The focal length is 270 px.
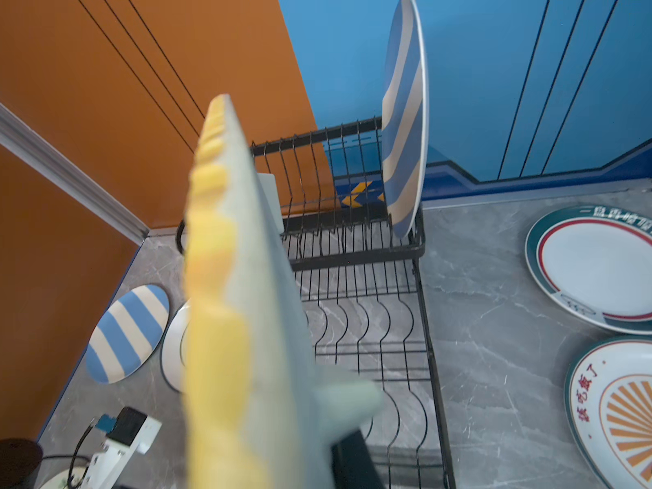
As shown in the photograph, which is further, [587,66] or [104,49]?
[104,49]

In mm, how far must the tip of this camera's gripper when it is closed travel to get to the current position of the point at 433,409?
376

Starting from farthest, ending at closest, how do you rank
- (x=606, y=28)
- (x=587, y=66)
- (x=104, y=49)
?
(x=104, y=49) → (x=587, y=66) → (x=606, y=28)

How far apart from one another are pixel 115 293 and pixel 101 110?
0.439m

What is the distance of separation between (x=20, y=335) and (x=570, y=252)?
40.95 inches

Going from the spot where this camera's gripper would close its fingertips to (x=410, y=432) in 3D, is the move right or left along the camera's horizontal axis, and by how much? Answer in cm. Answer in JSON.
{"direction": "right", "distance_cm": 11.8}

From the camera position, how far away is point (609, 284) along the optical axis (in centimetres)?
41.8

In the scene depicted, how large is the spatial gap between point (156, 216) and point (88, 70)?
1.281ft

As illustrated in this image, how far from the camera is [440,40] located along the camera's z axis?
0.373 m

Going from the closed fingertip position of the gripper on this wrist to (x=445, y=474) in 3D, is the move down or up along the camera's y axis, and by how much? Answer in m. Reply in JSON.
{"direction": "down", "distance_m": 0.218}

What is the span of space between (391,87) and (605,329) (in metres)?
0.429

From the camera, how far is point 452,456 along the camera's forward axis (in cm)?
36.5

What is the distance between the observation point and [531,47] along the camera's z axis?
370mm

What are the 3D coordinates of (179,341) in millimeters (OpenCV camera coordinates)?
(-298, 183, 555)

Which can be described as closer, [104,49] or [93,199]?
[104,49]

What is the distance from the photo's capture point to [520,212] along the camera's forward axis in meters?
0.520

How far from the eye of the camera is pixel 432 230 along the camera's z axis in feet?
1.800

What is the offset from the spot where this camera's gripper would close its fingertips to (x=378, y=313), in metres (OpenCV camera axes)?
(0.093, 0.064, 0.390)

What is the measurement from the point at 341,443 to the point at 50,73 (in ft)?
2.319

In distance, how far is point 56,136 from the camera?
0.579 meters

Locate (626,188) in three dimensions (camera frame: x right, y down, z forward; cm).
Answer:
(54.7, -9.5, 50.8)

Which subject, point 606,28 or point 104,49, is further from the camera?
point 104,49

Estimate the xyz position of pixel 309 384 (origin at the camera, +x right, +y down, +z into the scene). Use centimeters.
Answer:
(-0.5, 3.8, 8.1)

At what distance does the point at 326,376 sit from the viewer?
9.2 cm

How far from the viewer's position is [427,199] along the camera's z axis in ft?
1.965

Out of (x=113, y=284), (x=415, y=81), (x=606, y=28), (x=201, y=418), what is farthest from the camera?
(x=113, y=284)

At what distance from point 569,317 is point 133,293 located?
0.870m
